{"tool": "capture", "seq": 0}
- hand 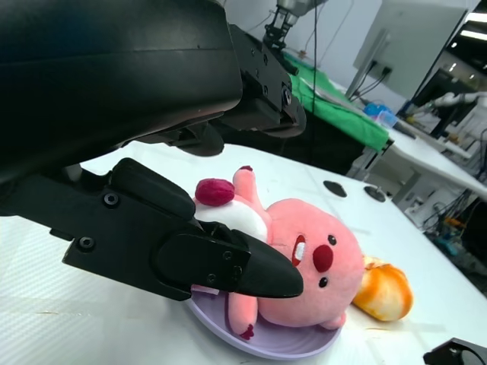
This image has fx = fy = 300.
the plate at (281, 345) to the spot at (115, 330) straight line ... 14.4 cm
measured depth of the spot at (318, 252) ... 26.7 cm
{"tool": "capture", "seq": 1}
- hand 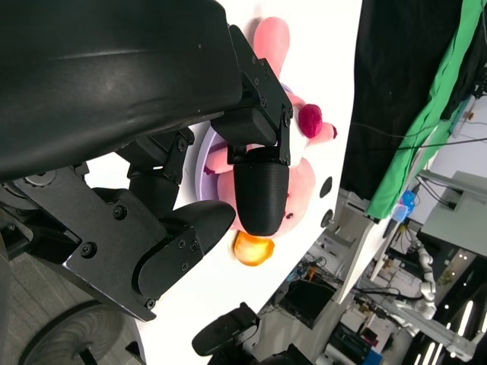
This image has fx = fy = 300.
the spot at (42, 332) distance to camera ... 111.1 cm
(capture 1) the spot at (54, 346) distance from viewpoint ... 115.3 cm
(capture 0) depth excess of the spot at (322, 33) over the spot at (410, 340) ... 160.5 cm
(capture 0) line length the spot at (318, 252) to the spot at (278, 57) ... 107.2 cm
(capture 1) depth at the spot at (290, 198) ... 34.2 cm
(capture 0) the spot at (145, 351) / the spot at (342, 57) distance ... 221.7 cm
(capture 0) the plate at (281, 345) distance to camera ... 27.4 cm
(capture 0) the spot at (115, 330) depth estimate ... 23.3 cm
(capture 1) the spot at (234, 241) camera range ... 50.5 cm
